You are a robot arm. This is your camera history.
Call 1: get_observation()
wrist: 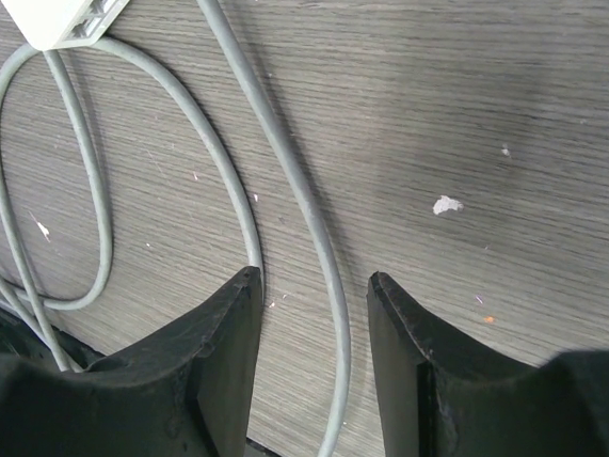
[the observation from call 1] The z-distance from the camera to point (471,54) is 5.1 inches.
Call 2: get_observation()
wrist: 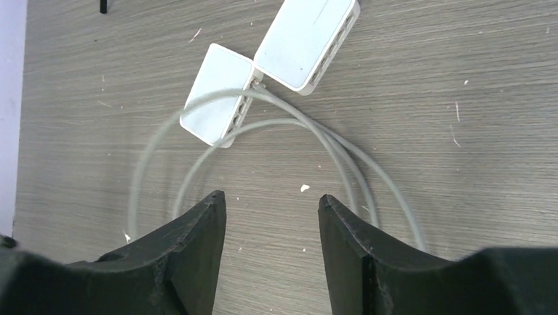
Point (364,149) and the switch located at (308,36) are 4.7 inches apart.
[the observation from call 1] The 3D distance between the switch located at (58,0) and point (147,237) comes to 4.8 inches.
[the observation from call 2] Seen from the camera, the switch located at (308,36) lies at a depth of 11.9 inches.
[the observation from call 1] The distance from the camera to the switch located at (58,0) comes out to 6.8 inches.
